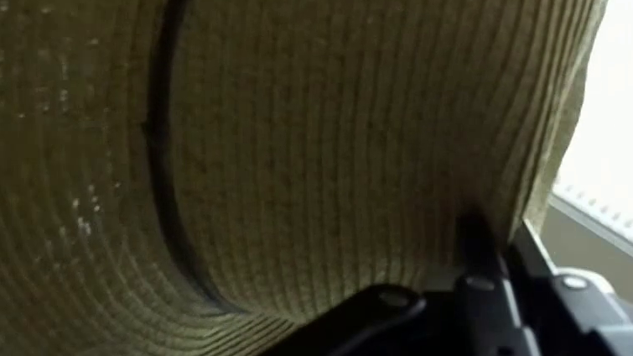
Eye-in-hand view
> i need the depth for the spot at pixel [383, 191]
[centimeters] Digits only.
15.9
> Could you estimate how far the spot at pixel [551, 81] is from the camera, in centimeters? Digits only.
14.1
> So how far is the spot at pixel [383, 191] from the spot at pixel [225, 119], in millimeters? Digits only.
45
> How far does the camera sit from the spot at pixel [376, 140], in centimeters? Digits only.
15.5
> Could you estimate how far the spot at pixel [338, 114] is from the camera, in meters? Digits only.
0.154
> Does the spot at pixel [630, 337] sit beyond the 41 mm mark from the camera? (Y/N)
Y.
